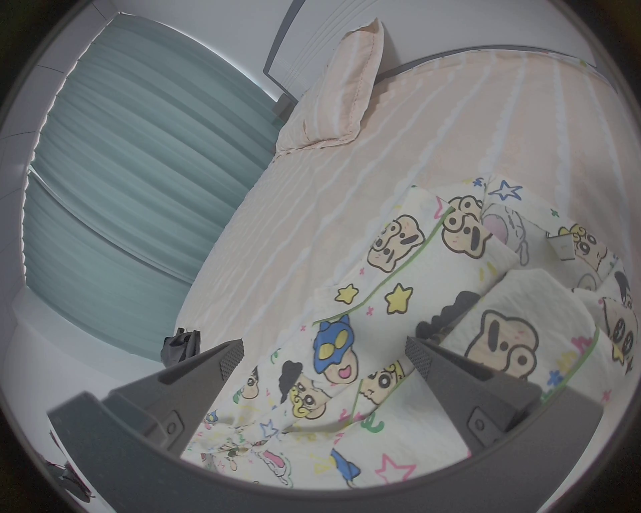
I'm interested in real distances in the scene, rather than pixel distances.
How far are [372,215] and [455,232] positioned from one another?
102mm

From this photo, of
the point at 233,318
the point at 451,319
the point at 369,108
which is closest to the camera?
the point at 451,319

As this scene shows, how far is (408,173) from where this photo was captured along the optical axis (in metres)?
0.182

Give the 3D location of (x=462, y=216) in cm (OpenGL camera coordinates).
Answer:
(10.2, 2.9, -10.1)

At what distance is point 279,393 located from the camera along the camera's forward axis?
154 mm

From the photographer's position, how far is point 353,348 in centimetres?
11.2

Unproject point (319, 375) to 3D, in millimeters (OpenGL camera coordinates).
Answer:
(0, -87, -111)

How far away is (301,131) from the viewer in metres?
0.482

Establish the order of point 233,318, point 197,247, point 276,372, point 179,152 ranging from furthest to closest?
1. point 197,247
2. point 179,152
3. point 233,318
4. point 276,372

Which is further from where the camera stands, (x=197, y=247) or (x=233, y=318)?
(x=197, y=247)

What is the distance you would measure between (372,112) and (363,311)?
46.9 cm

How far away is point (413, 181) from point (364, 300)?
0.144 meters

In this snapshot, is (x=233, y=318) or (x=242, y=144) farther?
(x=242, y=144)

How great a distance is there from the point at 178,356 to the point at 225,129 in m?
1.471

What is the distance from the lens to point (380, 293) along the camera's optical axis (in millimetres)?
128

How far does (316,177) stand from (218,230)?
132.7 centimetres

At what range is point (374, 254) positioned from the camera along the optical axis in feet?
0.483

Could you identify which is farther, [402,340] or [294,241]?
[294,241]

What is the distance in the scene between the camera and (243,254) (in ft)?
1.533

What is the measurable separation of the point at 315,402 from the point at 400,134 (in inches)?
14.25

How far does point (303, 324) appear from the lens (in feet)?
0.589

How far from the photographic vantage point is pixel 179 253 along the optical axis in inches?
49.87

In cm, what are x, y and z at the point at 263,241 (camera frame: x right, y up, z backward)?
(-13.5, 3.5, -39.6)
